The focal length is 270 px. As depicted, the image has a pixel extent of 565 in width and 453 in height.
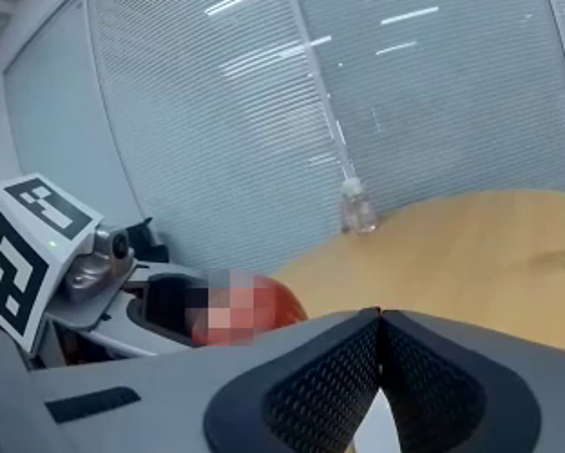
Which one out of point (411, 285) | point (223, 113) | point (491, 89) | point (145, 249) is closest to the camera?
point (411, 285)

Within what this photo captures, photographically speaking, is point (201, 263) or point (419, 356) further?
point (201, 263)

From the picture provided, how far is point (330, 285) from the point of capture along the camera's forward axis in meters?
0.676

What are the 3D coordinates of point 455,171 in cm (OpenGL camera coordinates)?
(67.1, 20.6, -91.1)

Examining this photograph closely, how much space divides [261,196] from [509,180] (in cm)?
106.7

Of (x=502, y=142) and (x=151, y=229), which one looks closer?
(x=502, y=142)

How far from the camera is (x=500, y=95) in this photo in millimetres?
744

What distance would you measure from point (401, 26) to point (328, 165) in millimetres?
627

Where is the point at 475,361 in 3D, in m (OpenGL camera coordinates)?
(0.047, -0.039, -0.059)

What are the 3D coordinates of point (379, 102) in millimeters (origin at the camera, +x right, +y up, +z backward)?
(346, 469, -916)

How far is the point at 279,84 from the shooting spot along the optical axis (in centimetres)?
101.4

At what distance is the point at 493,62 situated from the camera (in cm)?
70.8

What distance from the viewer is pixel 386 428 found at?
28.5 cm

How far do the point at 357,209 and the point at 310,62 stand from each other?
0.603 meters

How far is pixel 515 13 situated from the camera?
1.958 feet

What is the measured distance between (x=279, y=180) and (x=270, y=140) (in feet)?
0.548

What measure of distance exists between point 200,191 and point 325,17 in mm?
906

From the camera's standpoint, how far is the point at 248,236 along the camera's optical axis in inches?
50.61

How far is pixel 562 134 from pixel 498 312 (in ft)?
3.407

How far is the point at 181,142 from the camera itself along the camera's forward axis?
1.230m

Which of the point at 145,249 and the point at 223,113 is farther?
the point at 145,249

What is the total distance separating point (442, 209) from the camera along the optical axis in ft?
2.496

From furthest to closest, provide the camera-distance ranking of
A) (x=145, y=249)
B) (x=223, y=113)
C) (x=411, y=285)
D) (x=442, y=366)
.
(x=145, y=249) > (x=223, y=113) > (x=411, y=285) > (x=442, y=366)
